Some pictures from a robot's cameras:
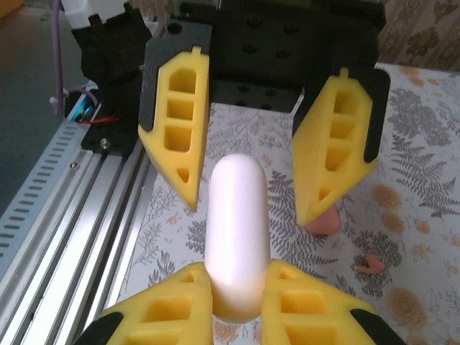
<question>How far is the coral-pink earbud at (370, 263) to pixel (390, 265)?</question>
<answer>3.0 centimetres</answer>
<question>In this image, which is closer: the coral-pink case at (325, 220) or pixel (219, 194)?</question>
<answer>It looks like pixel (219, 194) is nearer.</answer>
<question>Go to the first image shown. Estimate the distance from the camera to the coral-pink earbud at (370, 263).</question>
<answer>Looks like 32.3 centimetres.</answer>
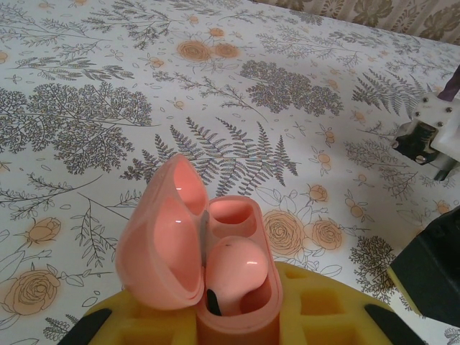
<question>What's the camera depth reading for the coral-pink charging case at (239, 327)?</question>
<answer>5.8 centimetres, roughly.</answer>
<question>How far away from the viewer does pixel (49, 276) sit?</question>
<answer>17.8 centimetres.</answer>
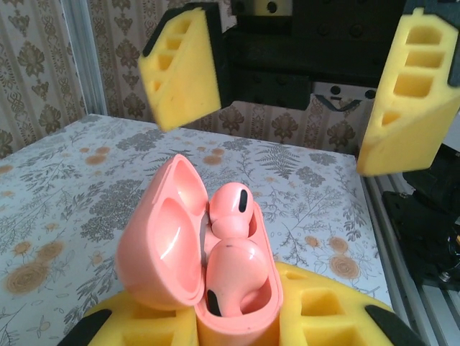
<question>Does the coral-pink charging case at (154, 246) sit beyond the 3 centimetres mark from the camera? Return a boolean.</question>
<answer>True</answer>
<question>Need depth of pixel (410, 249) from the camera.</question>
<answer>It's about 39.8 centimetres away.</answer>
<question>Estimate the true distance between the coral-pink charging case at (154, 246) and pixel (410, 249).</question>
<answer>Looks like 44.7 centimetres.</answer>
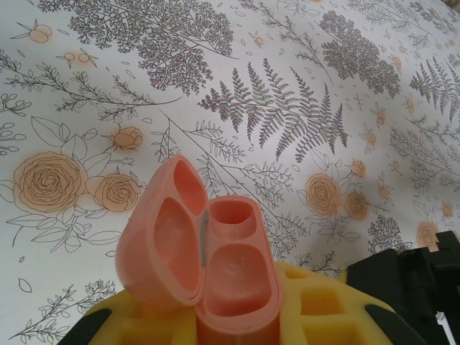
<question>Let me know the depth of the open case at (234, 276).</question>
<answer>The open case at (234, 276) sits about 7.3 centimetres away.</answer>
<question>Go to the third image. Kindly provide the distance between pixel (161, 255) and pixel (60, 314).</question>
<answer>About 32.5 centimetres apart.</answer>
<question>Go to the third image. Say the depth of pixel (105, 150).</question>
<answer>Depth: 60.4 centimetres.</answer>
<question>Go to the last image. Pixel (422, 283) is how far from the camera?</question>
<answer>Its depth is about 16.6 centimetres.</answer>
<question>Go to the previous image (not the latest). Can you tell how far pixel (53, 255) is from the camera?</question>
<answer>About 36.4 centimetres.</answer>
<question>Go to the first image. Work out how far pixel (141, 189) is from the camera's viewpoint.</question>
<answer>Around 37.5 centimetres.</answer>
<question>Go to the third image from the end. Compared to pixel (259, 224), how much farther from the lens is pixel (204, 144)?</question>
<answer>17.3 centimetres.</answer>
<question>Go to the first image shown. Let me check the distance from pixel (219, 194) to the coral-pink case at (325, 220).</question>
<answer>Approximately 27.5 centimetres.</answer>
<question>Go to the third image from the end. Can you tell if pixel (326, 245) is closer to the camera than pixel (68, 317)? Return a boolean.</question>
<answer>False</answer>
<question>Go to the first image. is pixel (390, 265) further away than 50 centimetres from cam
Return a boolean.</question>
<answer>False</answer>
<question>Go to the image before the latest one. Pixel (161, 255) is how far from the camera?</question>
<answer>The depth is 5.8 centimetres.</answer>
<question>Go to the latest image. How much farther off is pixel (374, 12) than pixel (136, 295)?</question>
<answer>by 30.3 centimetres</answer>
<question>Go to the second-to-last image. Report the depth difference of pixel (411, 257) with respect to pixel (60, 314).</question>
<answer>8.7 centimetres more distance.</answer>
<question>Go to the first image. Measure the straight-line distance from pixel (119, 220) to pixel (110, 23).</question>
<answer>Roughly 23.8 centimetres.</answer>
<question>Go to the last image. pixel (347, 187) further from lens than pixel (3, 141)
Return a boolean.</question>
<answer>True</answer>
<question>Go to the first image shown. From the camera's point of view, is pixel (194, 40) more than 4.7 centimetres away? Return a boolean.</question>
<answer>True</answer>
